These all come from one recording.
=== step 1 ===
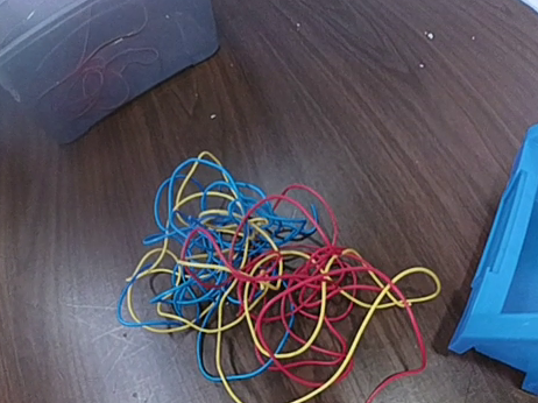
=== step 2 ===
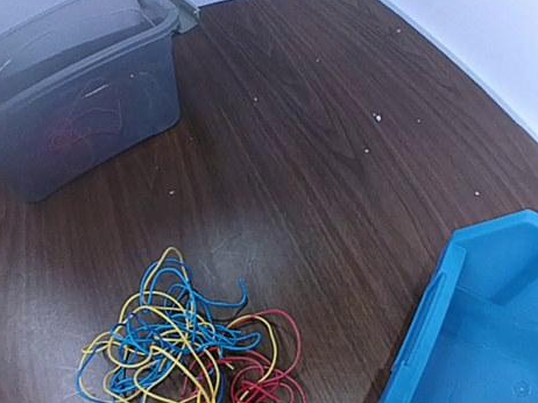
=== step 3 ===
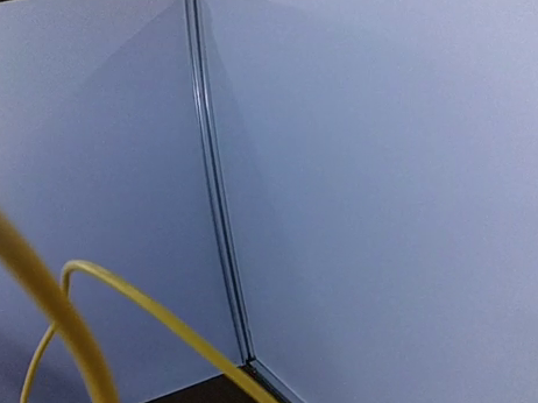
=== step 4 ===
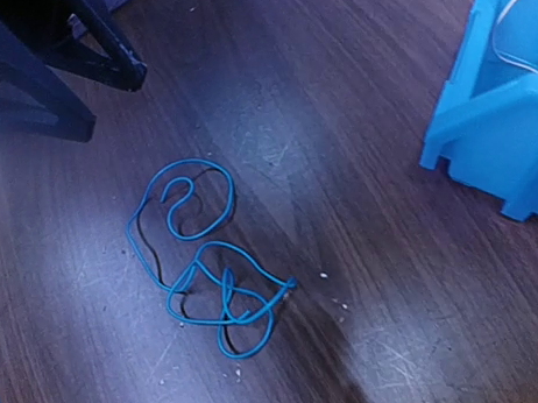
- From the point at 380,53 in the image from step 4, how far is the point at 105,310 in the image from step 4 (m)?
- 0.271 m
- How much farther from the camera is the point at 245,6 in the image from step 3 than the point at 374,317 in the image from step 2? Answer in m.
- 0.368 m
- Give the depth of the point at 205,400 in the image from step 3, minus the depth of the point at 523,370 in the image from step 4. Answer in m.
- 0.632 m
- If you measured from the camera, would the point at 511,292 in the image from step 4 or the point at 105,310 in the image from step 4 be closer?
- the point at 511,292 in the image from step 4
